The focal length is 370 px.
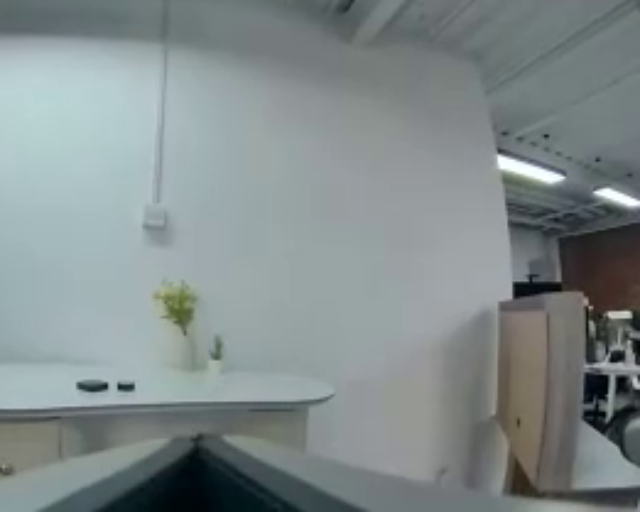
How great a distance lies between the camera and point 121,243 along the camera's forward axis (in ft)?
4.23

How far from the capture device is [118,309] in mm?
1251

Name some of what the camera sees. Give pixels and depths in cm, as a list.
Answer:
- dressing table (123, 390): 86.6 cm

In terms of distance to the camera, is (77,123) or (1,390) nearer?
(1,390)

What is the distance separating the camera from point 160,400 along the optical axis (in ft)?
2.76

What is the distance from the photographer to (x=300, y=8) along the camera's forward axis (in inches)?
74.45

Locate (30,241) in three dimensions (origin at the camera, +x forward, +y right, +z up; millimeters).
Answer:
(1115, -1084, 63)

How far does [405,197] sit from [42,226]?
171.7 cm

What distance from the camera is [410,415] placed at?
1.83m

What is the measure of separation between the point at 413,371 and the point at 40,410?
5.412 feet

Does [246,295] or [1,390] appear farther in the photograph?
[246,295]

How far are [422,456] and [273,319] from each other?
3.624 ft

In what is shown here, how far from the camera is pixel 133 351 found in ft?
4.13

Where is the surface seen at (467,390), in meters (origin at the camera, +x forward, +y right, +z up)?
(2.025, 0.826, -0.715)

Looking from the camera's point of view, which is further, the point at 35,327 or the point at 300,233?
the point at 300,233

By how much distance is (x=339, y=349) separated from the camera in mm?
1677

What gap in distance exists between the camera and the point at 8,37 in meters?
1.14

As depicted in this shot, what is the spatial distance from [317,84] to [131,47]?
934 mm
